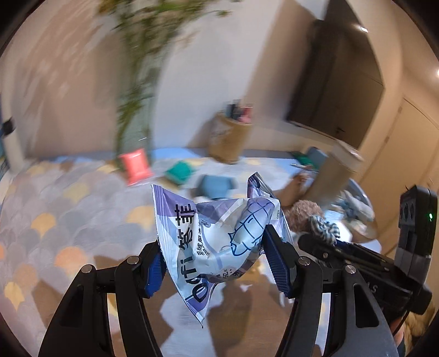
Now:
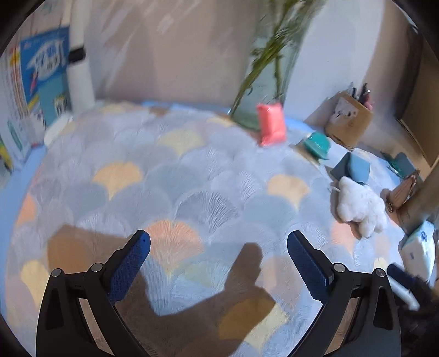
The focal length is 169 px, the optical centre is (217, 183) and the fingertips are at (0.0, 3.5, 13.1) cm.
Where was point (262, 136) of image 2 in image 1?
[129, 177]
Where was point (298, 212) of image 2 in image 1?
[149, 231]
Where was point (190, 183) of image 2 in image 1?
[80, 222]
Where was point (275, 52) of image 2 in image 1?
[134, 105]
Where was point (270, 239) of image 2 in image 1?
[125, 253]
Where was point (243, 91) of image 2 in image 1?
[120, 141]
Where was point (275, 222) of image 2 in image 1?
[130, 241]
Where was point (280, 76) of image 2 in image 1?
[144, 122]
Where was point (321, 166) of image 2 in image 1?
[183, 190]
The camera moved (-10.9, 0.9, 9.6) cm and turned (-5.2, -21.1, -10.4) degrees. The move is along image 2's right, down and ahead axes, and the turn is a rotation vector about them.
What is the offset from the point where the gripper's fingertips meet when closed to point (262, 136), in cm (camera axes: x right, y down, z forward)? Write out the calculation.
Match in image 1: (129, 177)
Lens distortion: too large to triangulate
Depth by eye ≈ 22.6 cm
Right of the camera ≈ 6.4 cm
Down from the camera ≈ -6.6 cm
From the fingertips = (right, down, depth) − fingertips = (6.4, -6.6, 22.6) − (0.0, 3.5, 13.1) = (6.4, -10.1, 9.5) cm
Between the fingers? no
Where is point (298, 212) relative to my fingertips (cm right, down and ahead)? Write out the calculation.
Match in image 1: (149, 231)
Lens distortion: too large to triangulate
Depth by eye ≈ 16.5 cm
Right of the camera ≈ 8.8 cm
Down from the camera ≈ 3.1 cm
From the fingertips = (right, down, depth) − fingertips = (8.8, 3.1, 16.5) − (0.0, 3.5, 13.1) = (8.8, -0.4, 3.4) cm
Between the fingers? no
